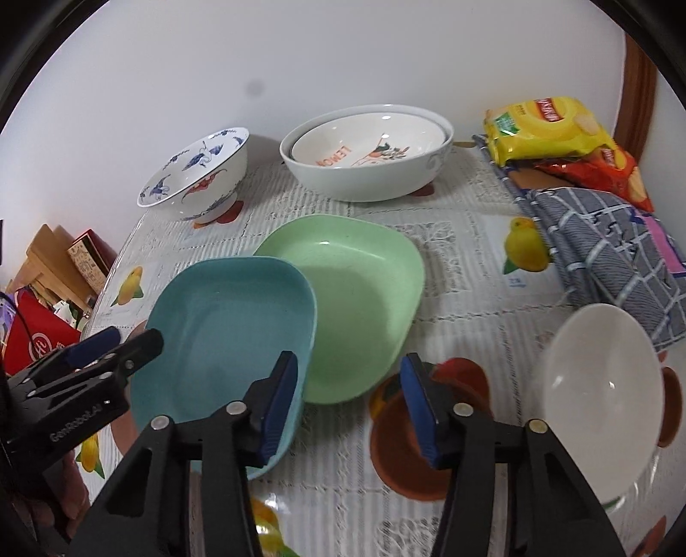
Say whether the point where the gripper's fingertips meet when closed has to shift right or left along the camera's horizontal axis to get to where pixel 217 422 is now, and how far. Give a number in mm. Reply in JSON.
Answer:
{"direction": "left", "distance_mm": 40}

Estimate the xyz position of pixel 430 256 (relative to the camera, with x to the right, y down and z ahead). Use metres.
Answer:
(0.071, -0.031, 0.221)

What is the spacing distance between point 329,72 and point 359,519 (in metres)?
0.469

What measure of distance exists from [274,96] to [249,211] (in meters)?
0.182

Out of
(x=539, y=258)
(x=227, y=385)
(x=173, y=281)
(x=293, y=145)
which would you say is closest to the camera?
(x=227, y=385)

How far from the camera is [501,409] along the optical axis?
5.63 inches

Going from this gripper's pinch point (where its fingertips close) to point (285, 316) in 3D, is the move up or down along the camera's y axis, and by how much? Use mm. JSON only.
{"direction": "up", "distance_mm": 22}

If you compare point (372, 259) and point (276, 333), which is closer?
point (276, 333)

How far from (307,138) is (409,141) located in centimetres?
13.1

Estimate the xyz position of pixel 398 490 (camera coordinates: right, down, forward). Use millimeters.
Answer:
(26, 102, 107)

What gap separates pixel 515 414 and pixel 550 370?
6.1 centimetres

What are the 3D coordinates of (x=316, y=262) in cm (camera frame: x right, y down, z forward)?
(-2.9, -2.7, 23.2)

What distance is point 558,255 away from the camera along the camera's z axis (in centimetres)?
18.4

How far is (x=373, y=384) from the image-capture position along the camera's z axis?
5.59 inches

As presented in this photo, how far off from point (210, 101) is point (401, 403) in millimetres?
449

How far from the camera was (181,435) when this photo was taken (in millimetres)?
62

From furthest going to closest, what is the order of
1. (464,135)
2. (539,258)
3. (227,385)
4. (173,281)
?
1. (464,135)
2. (539,258)
3. (173,281)
4. (227,385)

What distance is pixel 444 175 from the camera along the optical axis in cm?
28.8

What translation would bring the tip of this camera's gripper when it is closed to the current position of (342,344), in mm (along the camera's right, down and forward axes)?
(-6, 2, 61)

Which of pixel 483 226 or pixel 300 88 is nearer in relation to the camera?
pixel 483 226

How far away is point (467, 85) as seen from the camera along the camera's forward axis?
266 mm

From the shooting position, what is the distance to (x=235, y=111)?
30.3 centimetres

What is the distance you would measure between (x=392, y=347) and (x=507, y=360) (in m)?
0.087

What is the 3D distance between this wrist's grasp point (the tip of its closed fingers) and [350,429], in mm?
59

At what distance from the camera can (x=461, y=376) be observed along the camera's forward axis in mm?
161

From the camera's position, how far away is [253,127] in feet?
1.081

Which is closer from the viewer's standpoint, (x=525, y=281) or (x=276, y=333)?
(x=276, y=333)
